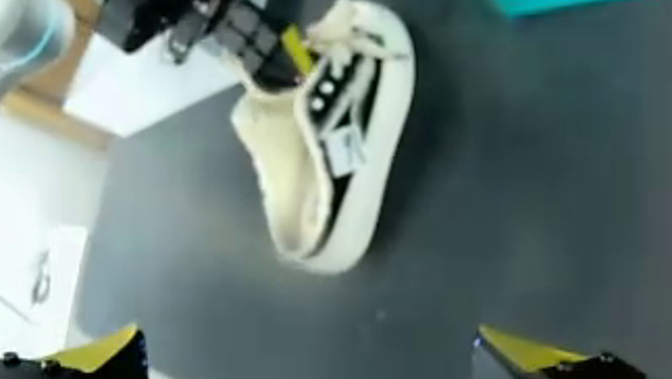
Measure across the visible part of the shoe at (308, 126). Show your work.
True span ≈ 13.5 cm
Endpoints: (235, 106), (393, 151)
Span in the image = √((393 - 235)² + (151 - 106)²) = 164 px
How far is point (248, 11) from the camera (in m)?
0.311
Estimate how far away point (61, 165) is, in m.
1.466
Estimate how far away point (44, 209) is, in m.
1.411
